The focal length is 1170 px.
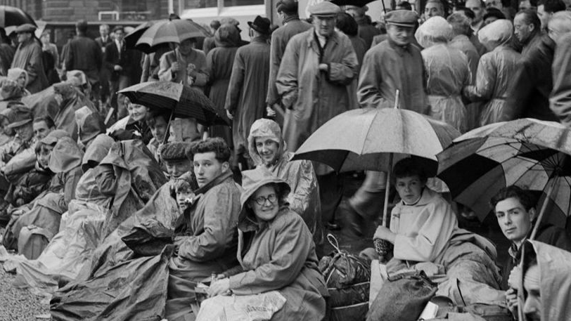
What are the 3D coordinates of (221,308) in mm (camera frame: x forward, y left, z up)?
(6711, 370, -849)

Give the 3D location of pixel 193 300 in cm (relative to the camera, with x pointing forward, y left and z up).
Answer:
(754, 59, -90)

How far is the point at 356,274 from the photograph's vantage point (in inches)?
290

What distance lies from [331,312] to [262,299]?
24.9 inches

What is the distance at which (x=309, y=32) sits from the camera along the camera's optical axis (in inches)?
417

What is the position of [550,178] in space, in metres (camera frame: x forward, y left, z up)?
(6.47, -1.47, -0.10)

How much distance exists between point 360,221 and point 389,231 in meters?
2.47

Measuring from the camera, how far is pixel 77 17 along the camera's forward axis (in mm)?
64948

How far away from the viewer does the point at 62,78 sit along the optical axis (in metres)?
22.8

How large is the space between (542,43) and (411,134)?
204 cm

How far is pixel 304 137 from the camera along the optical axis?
10556 mm

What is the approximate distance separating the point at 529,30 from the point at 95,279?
4244 mm

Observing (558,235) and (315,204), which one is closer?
(558,235)

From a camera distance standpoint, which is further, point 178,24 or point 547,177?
point 178,24

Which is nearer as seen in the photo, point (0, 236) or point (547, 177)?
point (547, 177)

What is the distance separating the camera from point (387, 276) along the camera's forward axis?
22.6ft

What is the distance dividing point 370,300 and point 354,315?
141 mm

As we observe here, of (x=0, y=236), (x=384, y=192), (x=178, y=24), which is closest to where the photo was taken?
(x=384, y=192)

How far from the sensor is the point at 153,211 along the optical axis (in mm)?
8653

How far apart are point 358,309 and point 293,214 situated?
773mm

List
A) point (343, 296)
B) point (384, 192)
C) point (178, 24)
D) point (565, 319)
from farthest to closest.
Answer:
point (178, 24)
point (384, 192)
point (343, 296)
point (565, 319)

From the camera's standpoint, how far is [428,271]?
22.3 feet

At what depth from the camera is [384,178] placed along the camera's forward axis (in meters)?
8.86
